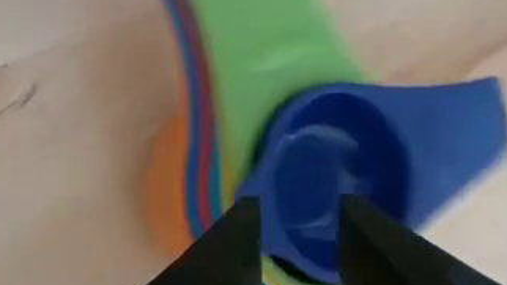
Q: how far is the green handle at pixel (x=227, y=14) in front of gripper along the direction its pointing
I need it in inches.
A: I'd say 1.8 in.
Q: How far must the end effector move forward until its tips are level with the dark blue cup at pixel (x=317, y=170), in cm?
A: It's 3.7 cm.
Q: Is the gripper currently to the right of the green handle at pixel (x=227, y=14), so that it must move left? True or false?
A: True
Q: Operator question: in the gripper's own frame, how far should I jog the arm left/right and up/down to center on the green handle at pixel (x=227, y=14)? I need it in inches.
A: You'd move 0.7 in to the left and 1.4 in up.
